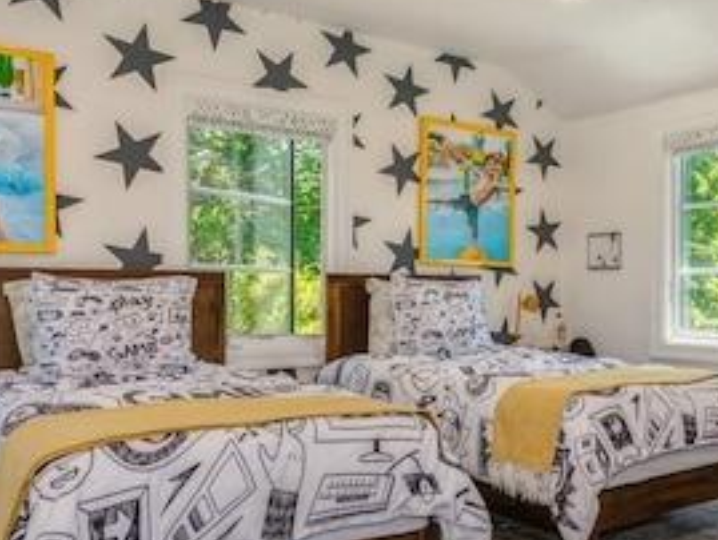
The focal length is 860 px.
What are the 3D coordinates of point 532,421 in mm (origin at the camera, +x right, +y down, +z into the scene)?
(682, 594, 3290)

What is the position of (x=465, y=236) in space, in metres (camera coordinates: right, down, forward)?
(0.71, -0.22, 5.60)

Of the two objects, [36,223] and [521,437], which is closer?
[521,437]

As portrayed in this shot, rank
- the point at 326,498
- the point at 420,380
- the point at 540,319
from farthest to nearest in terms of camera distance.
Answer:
1. the point at 540,319
2. the point at 420,380
3. the point at 326,498

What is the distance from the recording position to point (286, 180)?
514 centimetres

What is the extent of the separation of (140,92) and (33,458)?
2.72 m

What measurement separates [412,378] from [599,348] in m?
2.20

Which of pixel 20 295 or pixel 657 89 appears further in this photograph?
pixel 657 89

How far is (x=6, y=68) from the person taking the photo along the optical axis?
14.5 feet

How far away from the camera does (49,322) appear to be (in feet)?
13.0

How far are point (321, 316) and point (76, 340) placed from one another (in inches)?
59.5

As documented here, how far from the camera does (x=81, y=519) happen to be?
7.33 feet

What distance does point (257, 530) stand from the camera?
8.08ft

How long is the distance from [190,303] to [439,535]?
80.4 inches

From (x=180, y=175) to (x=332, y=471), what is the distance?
258cm

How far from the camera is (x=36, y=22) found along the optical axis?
14.7ft

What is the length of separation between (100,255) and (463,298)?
1.89 m

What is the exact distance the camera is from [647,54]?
194 inches

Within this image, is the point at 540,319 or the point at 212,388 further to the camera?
the point at 540,319

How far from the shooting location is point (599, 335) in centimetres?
580

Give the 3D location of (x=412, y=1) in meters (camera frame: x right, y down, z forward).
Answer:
(0.30, -1.39, 4.59)

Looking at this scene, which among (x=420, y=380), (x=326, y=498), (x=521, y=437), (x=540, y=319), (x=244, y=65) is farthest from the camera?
(x=540, y=319)

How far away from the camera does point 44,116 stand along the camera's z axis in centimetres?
447
